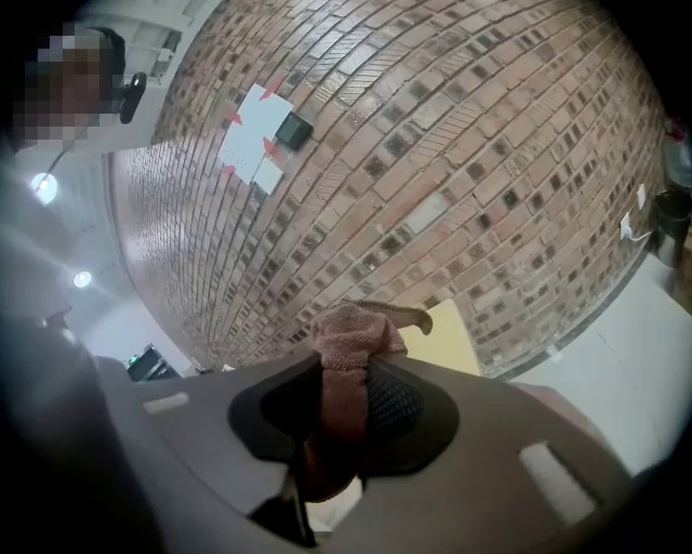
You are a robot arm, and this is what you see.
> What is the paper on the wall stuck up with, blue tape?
No, the tape holding the paper on the wall is red.
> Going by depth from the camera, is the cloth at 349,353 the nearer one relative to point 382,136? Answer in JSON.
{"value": true}
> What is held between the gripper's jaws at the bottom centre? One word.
Cloth
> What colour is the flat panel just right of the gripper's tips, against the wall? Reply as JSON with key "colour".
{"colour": "yellow"}
